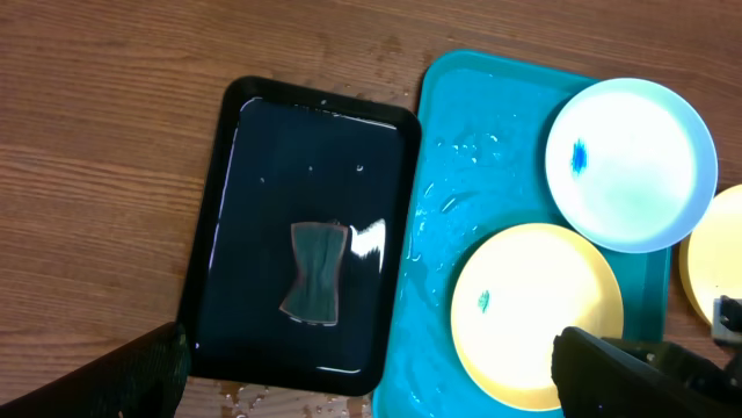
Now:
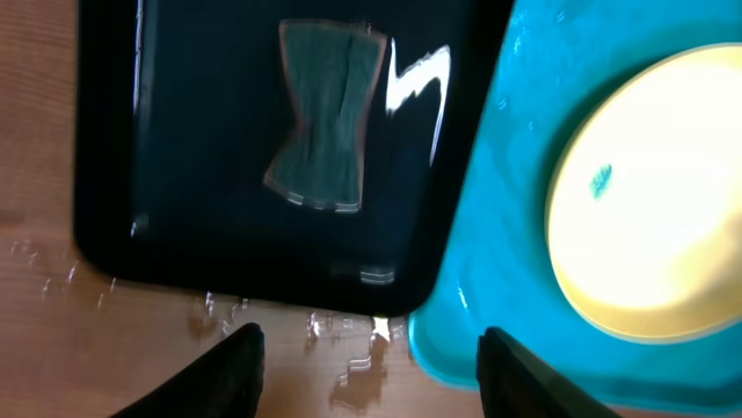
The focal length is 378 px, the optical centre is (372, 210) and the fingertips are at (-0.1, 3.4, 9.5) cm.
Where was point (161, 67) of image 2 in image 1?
[225, 250]
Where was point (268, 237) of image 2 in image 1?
[280, 345]
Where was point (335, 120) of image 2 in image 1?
[321, 272]
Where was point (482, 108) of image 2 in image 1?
[399, 261]
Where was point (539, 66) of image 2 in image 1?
[436, 236]
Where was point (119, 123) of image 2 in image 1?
[199, 281]
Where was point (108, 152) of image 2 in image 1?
[191, 298]
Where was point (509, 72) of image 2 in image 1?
[419, 240]
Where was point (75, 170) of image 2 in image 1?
[177, 313]
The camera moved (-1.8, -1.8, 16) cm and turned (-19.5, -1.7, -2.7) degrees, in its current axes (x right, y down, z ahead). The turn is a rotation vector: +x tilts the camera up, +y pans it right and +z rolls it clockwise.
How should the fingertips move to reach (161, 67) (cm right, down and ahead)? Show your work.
Match in image 1: (225, 250)
Lens distortion: small
Without the rotation = (225, 250) rotated by (19.5, 1.7, 2.7) degrees = (236, 113)
Disparity in x = 236 - 161 = 75 px
Pixels from centre = 236 - 372 = -136 px
Depth = (focal length × move right - pixels from centre × move ahead) / disparity = (378 × (-1.8) - (-136) × 16) / 75 = (-680.4 - (-2176)) / 75 = 1495.6 / 75 = 19.9 cm
Right of the camera = (x - centre x) × depth / focal length = (161 - 372) × 19.9 / 378 = -11.1 cm
Down from the camera = (y - centre y) × depth / focal length = (67 - 210) × 19.9 / 378 = -7.5 cm
Offset = (right, down, depth) - fingertips = (-11.1, -7.5, 19.9) - (-0.1, 3.4, 9.5) = (-11.0, -10.9, 10.4) cm
Would closing now pinch that exact spot? no
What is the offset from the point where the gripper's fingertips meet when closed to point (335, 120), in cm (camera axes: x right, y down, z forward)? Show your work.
Match in image 1: (321, 272)
Lens distortion: small
Without the rotation = (321, 272) rotated by (19.5, 1.7, 2.7) degrees = (333, 140)
Disparity in y = 140 - 120 = 20 px
Pixels from centre = 140 - 210 = -70 px
Depth = (focal length × move down - pixels from centre × move ahead) / disparity = (378 × (-1.8) - (-70) × 16) / 20 = (-680.4 - (-1120)) / 20 = 439.6 / 20 = 22.0 cm
Right of the camera = (x - centre x) × depth / focal length = (335 - 372) × 22.0 / 378 = -2.2 cm
Down from the camera = (y - centre y) × depth / focal length = (120 - 210) × 22.0 / 378 = -5.2 cm
Offset = (right, down, depth) - fingertips = (-2.2, -5.2, 22.0) - (-0.1, 3.4, 9.5) = (-2.1, -8.6, 12.5) cm
Would closing now pinch that exact spot? no
